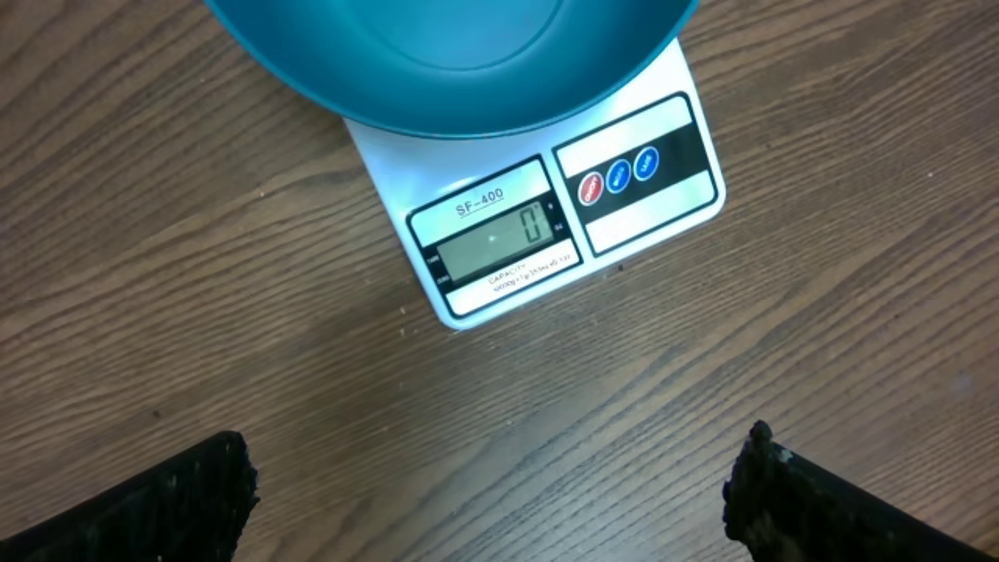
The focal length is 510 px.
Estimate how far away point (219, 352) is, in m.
0.25
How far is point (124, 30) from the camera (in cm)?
23.0
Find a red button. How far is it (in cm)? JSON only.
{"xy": [590, 186], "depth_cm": 23.5}
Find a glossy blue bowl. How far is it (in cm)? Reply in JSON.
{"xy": [445, 69], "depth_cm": 20.5}
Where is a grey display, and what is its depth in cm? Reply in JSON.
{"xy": [515, 233], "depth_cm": 23.5}
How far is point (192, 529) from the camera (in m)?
0.08
